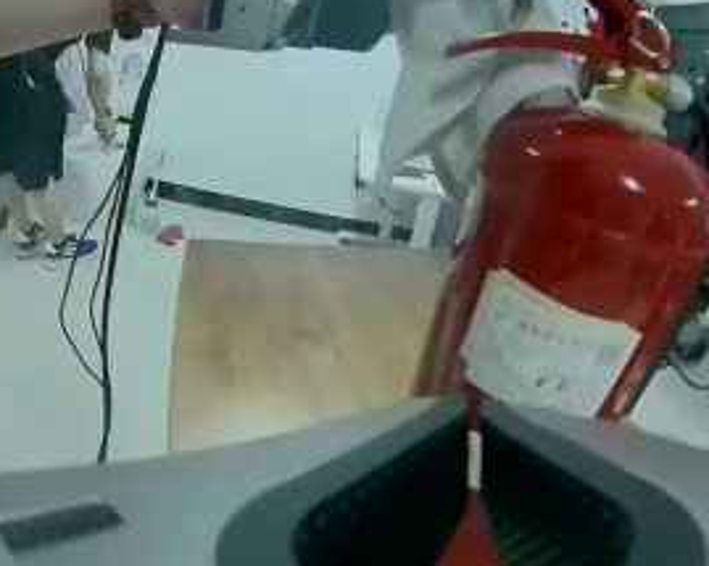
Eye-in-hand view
Input: Which one is deeper in the image, the extinguisher located at x=583, y=251 or the cloth located at x=441, y=9? Tell me briefly.
Output: That's the cloth.
Input: Let me know the depth of the surface at x=156, y=217. Tell me briefly.
Output: I'd estimate 237.0cm.
Input: Please report the distance between the lens and the surface at x=285, y=96. Tell me briefly.
Output: It's roughly 227.9cm from the lens.
Input: distance from camera to the surface at x=525, y=159? Tell me briefly.
Output: I'd estimate 14.7cm.
Input: Estimate how far the extinguisher located at x=583, y=251 lies from the cloth located at x=441, y=9 in the physical scene. Tell me briefly.
Output: Around 14.7cm, point to point.
Input: I'm trying to figure out if the surface at x=488, y=80 or the surface at x=209, y=417 is closer to the camera. Which? Tell me briefly.
Output: The surface at x=488, y=80, it seems.
Input: Given the surface at x=328, y=177 and the surface at x=365, y=127, return the one closer to the camera. Tell me briefly.
Output: I'd say the surface at x=365, y=127.
